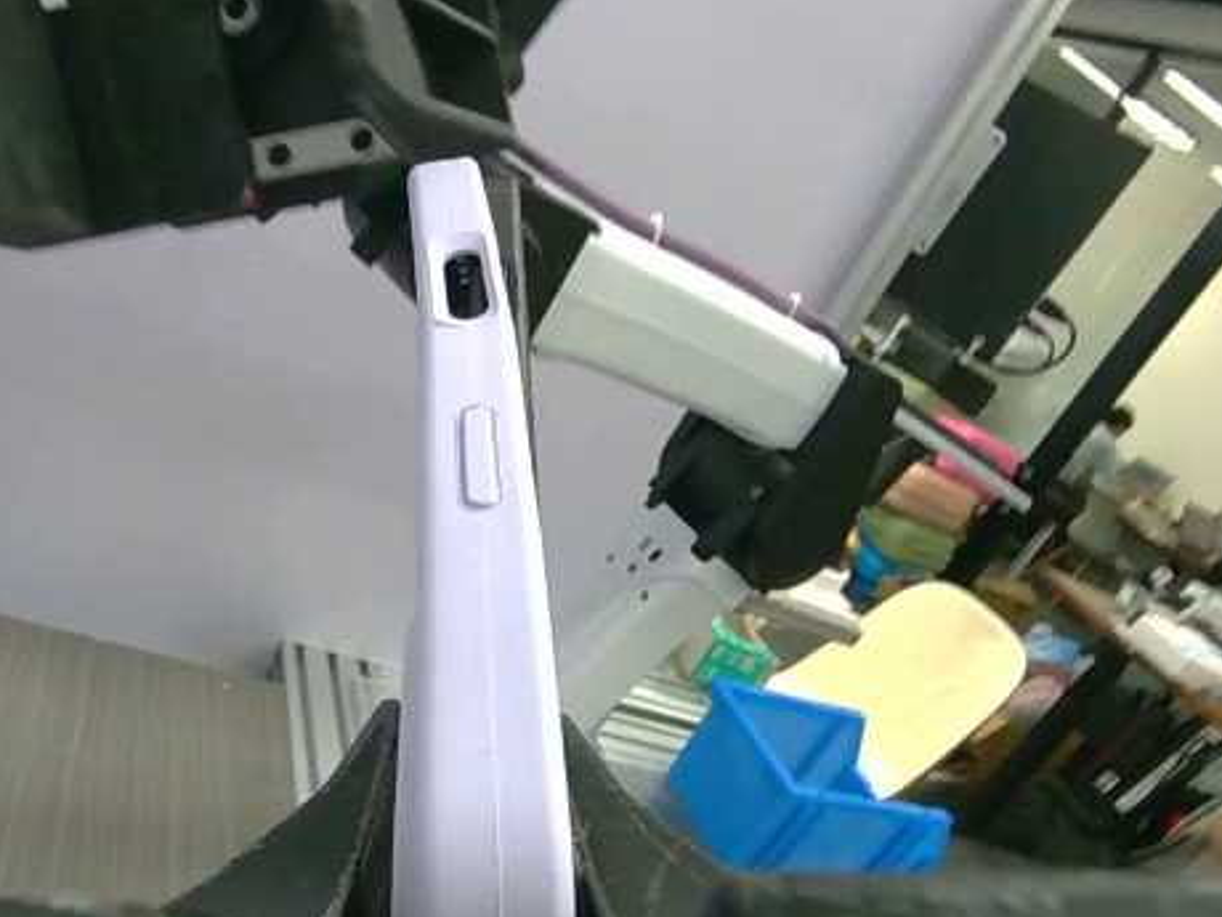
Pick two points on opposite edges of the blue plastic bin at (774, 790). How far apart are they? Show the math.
Real size ≈ 24.8 cm
Edge pixels: (676, 760), (949, 828)
Size in the image = √((949 - 676)² + (828 - 760)²) = 281 px
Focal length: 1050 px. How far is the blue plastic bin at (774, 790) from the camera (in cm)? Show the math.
Distance from the camera = focal length · real size / size in the image = 1050 · 24.8 / 281 = 92.7 cm
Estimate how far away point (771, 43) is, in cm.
70.7
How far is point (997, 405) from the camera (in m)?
4.522
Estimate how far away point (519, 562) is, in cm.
9.5
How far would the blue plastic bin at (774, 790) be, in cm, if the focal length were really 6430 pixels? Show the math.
Distance from the camera = focal length · real size / size in the image = 6430 · 24.8 / 281 = 567.5 cm
